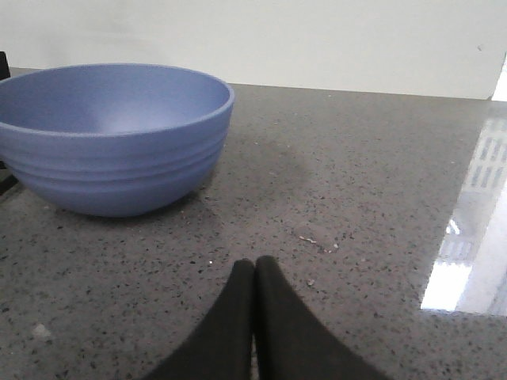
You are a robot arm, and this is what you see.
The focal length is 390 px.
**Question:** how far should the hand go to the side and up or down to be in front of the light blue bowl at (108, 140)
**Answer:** In the plane at right angles to the fingers, the tool must move to align with the light blue bowl by 6.9 centimeters left and 2.5 centimeters up.

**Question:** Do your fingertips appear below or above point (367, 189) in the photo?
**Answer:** The fingertips appear below point (367, 189) in the photo.

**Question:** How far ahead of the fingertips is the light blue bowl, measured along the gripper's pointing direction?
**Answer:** The fingertips would draw even with the light blue bowl after a forward move of 8.0 centimeters.

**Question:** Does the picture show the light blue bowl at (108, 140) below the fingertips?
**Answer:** No.

